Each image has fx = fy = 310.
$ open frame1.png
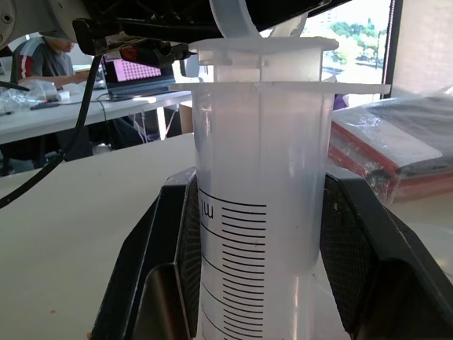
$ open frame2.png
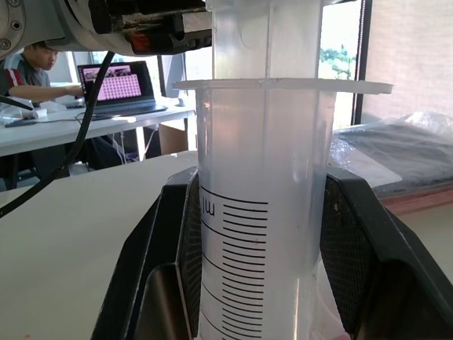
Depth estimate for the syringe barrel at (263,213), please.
8.0cm
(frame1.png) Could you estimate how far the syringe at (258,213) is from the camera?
7.8cm
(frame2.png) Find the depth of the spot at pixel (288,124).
7.4cm
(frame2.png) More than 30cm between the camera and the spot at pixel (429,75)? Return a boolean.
True
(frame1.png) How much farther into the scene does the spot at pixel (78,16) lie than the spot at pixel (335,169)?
3.8cm
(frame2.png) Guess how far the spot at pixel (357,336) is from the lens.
6.8cm
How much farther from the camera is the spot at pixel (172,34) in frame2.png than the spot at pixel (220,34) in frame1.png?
4.1cm
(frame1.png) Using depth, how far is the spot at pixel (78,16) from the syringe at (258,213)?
11.4cm
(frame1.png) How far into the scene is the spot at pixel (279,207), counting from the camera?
7.8cm
